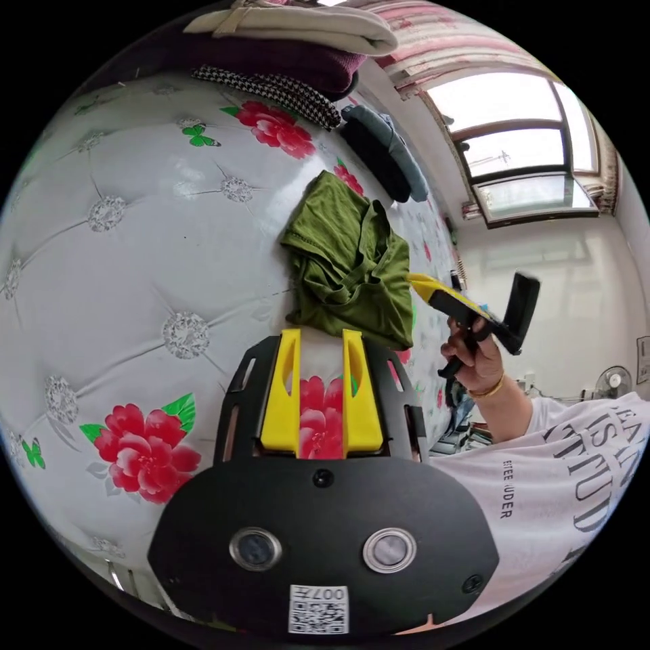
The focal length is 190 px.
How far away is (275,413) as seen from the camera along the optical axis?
0.230ft

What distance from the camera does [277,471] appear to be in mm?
46

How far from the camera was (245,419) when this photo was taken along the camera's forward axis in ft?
0.218

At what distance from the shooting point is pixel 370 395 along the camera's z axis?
79mm

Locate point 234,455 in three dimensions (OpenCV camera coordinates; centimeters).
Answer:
(-3.3, 4.4, 5.4)

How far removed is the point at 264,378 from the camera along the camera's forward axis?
8.4 cm

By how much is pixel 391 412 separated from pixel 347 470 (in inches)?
1.26

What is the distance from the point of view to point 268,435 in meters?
0.062

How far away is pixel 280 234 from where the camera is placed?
179 millimetres

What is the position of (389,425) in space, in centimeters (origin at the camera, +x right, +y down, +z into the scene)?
(2.4, 3.7, 6.6)

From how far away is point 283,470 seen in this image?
0.047m

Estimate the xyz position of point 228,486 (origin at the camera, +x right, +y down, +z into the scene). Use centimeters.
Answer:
(-2.9, 4.6, 4.0)

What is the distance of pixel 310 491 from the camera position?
42mm
